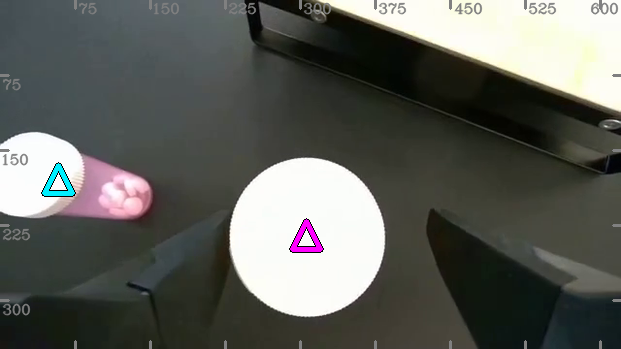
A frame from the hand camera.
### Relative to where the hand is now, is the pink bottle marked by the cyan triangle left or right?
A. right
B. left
B

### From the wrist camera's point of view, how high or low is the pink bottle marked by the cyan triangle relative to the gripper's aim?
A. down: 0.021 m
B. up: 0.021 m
B

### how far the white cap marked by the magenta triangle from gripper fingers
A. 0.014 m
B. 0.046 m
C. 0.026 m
C

